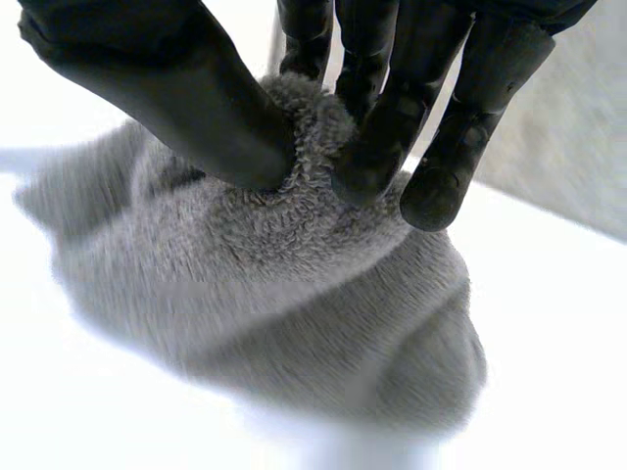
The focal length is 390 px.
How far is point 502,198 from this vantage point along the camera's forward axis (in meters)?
0.60

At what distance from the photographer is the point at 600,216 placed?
0.55 metres

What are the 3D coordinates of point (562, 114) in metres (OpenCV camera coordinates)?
(0.367, -0.171, 0.555)

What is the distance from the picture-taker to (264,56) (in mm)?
888

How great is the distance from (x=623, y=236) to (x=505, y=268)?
274 millimetres

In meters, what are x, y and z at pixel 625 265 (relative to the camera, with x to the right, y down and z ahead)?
(0.388, 0.042, 0.470)

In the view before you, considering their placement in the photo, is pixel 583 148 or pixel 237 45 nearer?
pixel 583 148

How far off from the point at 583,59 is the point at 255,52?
2.056ft

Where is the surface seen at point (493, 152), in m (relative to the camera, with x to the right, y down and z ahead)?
(0.300, -0.131, 0.630)

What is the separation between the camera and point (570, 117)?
0.55 meters

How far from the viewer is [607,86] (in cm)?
51.5

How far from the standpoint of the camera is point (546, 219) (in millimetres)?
556

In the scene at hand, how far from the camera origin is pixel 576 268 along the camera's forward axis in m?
0.44

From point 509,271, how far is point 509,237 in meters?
0.10

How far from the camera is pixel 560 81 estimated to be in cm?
55.0

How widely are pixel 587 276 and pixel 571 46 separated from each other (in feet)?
1.09

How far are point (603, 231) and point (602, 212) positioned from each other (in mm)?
27

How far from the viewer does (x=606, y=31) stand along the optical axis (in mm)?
506

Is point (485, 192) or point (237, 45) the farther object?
point (237, 45)

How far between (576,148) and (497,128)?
0.12 meters
